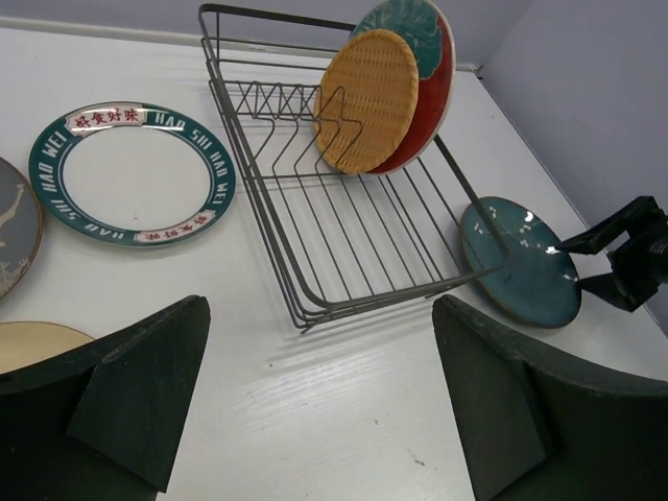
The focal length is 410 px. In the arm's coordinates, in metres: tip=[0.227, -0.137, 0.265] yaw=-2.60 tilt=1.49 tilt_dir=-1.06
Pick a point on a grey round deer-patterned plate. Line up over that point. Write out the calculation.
Grey round deer-patterned plate: pixel (19, 208)
Spot straight below the gripper: (226, 432)
Offset right in the image: about -0.215 m
Offset up in the image: about 0.176 m
Image right, in the arm's axes = (cos(yaw), sin(yaw)) = (cos(-2.60), sin(-2.60)) = (-0.857, -0.516)
Image up, in the arm's axes = (-sin(yaw), cos(yaw)) = (0.516, -0.857)
Move = offset right * image right + offset up * image up = -0.215 * (-0.857, -0.516) + 0.176 * (0.516, -0.857) = (0.275, -0.040) m
New position = tip + move = (0.227, -0.137) + (0.275, -0.040) = (0.502, -0.177) m
Length of the move = sqrt(0.275^2 + (-0.040)^2) = 0.278 m
Already lined up (within 0.02 m)? 0.278 >= 0.02, so no
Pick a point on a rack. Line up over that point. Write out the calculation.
Rack: pixel (358, 244)
Spot straight below the gripper: (226, 432)
Offset right in the image: about 0.132 m
Offset up in the image: about 0.227 m
Image right, in the arm's axes = (cos(yaw), sin(yaw)) = (cos(-2.60), sin(-2.60)) = (-0.857, -0.516)
Image up, in the arm's axes = (-sin(yaw), cos(yaw)) = (0.516, -0.857)
Move = offset right * image right + offset up * image up = 0.132 * (-0.857, -0.516) + 0.227 * (0.516, -0.857) = (0.004, -0.263) m
New position = tip + move = (0.227, -0.137) + (0.004, -0.263) = (0.231, -0.400) m
Length of the move = sqrt(0.004^2 + (-0.263)^2) = 0.263 m
Already lined up (within 0.02 m)? 0.263 >= 0.02, so no
